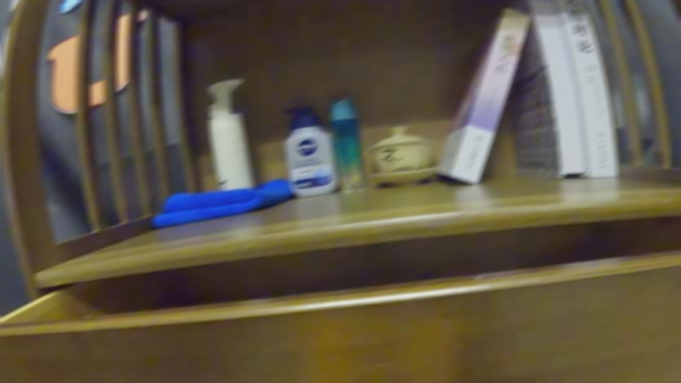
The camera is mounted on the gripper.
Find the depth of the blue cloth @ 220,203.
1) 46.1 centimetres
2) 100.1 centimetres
1)
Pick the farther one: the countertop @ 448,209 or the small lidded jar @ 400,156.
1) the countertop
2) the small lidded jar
2)
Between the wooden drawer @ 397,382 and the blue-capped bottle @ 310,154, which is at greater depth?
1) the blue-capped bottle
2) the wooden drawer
1)
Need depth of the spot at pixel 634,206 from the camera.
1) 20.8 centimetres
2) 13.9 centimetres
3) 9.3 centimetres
1)
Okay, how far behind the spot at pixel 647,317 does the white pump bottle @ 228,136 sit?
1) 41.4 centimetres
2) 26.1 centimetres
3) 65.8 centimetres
1)
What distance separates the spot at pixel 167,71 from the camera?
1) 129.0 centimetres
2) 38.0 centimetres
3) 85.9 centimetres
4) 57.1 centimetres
4)
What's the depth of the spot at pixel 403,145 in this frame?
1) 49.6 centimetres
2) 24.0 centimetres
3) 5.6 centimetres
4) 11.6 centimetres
1)
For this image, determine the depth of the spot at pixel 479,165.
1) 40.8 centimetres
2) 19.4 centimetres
1)
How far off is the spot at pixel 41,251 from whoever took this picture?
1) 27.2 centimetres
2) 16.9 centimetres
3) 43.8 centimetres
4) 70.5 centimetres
1)
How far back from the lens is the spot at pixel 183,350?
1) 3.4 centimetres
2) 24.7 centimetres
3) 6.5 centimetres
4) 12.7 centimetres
4)
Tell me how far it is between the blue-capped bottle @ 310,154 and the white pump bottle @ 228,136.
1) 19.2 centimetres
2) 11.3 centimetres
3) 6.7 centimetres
2)
